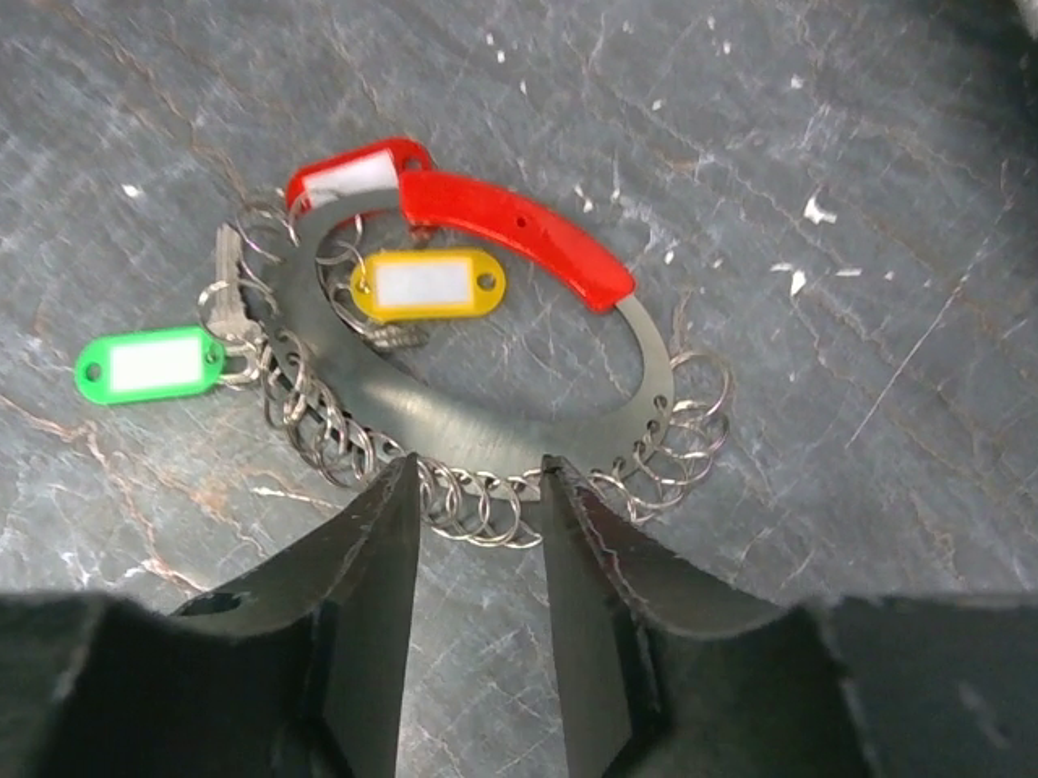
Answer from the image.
Can the hand, opened 50 millimetres, get around the yellow-tagged key?
Answer: Yes.
How far back from the lens is the metal plate? (Unit: mm) Digits only.
Answer: 218
Compute the real length of the yellow-tagged key. (Unit: mm) Digits only.
Answer: 48
What's the real length of the green tag, longest dimension? (Unit: mm) Digits only.
Answer: 48
Does the green tag surpass 40 millimetres in width?
Answer: No.
